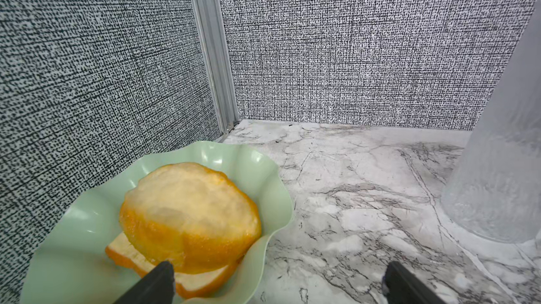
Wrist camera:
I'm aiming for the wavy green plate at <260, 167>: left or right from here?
left
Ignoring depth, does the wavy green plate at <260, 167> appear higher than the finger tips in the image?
yes
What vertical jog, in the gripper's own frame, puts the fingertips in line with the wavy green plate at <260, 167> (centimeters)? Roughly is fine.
5 cm down
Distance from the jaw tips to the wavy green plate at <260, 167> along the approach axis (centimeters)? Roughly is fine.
17 cm
